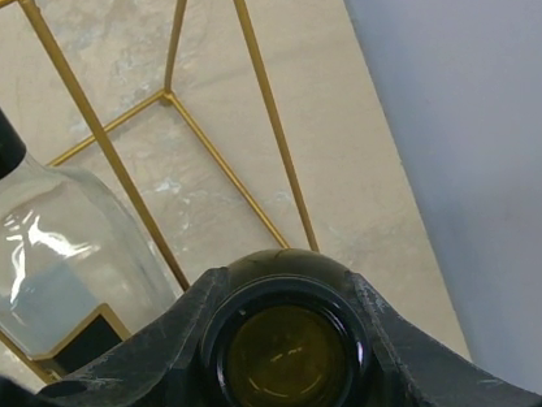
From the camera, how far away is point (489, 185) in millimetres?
415

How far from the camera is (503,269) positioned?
1.386 ft

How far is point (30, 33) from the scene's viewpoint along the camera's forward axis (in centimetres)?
41.4

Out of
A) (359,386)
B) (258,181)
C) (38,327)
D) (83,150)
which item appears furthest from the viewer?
(258,181)

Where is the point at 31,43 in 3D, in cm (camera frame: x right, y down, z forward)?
(-17.2, -11.5, 41.3)

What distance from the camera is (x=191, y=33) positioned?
446 mm

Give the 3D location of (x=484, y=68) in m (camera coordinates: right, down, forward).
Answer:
(0.149, -0.094, 0.390)

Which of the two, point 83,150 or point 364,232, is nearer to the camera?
point 83,150

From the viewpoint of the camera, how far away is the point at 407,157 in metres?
0.49

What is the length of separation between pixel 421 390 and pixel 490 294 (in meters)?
0.40

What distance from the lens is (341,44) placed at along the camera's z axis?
47.9 cm

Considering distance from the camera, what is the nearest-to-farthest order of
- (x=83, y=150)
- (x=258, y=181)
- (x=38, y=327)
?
(x=38, y=327) < (x=83, y=150) < (x=258, y=181)

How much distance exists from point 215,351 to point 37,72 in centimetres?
36.8

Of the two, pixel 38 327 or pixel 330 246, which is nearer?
pixel 38 327

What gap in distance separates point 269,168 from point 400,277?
5.39 inches

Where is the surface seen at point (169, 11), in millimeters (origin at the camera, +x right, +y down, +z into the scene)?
(-78, -149, 445)

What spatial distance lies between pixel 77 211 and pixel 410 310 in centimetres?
30.2

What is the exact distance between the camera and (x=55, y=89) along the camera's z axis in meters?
0.41

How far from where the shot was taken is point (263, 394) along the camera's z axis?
0.10 m

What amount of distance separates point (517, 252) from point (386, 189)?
0.11 meters

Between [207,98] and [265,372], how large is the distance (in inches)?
14.19

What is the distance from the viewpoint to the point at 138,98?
0.42m

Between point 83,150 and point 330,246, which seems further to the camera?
point 330,246
